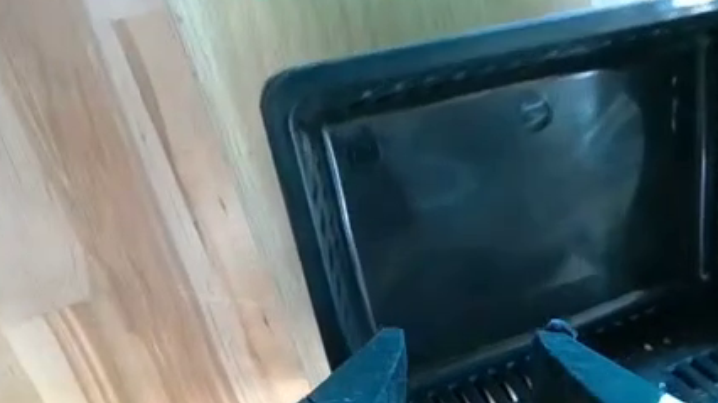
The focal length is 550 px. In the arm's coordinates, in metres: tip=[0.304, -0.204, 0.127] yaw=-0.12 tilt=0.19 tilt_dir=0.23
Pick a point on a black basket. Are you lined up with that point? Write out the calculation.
Black basket: at (543, 188)
Where the gripper would land: (390, 210)
Offset right in the image ≈ 0.071 m
Offset up in the image ≈ 0.008 m
Image right, in the arm's axes = (cos(yaw), sin(yaw)) = (cos(-0.12), sin(-0.12)) = (0.993, -0.120)
Image up, in the arm's axes = (-sin(yaw), cos(yaw)) = (0.120, 0.993)
Move = offset right · image right + offset up · image up = 0.071 · (0.993, -0.120) + 0.008 · (0.120, 0.993) = (0.071, -0.001) m
Goal = tip + move = (0.304, -0.204) + (0.071, -0.001) = (0.375, -0.205) m
Length of the move = √(0.071² + (-0.001)²) = 0.071 m
Lined up (within 0.02 m)? 0.071 ≥ 0.02, so no
